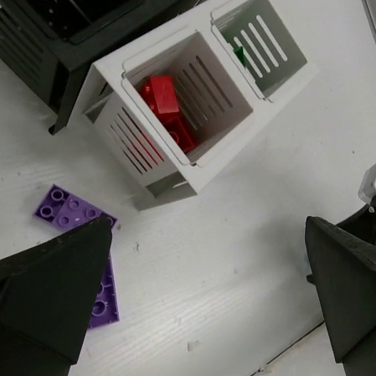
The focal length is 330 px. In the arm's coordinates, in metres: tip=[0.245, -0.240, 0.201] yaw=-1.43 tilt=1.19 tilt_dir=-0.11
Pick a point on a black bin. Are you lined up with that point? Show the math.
Black bin: pixel (23, 41)
Going straight down, the gripper lands at: (107, 245)
Error right in the image: about -0.086 m
Error up in the image: about 0.129 m
Image right, in the arm's axes = (cos(yaw), sin(yaw)) = (cos(-1.43), sin(-1.43)) = (0.140, -0.990)
Image up, in the arm's axes = (-sin(yaw), cos(yaw)) = (0.990, 0.140)
Move = error right * image right + error up * image up = -0.086 * (0.140, -0.990) + 0.129 * (0.990, 0.140) = (0.116, 0.103) m
Target = tip + move = (0.245, -0.240) + (0.116, 0.103) = (0.361, -0.137) m
Length of the move = sqrt(0.116^2 + 0.103^2) = 0.155 m
Lined up (within 0.02 m)? 0.155 >= 0.02, so no
